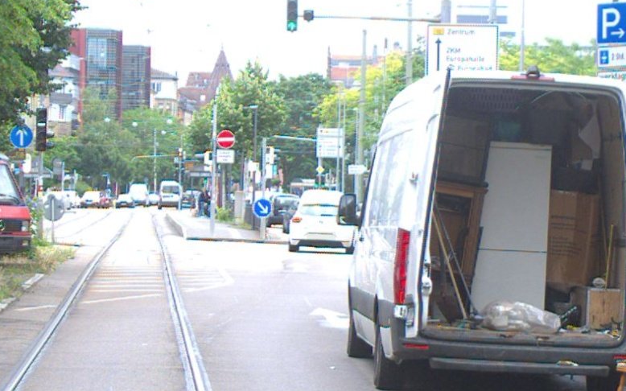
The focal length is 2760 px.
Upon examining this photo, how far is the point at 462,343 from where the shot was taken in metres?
20.8

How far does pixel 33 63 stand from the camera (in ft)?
131

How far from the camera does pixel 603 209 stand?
74.3 ft

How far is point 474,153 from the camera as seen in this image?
2250 centimetres

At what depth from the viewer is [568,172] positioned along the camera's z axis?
22536mm

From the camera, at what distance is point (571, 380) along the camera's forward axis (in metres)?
21.0
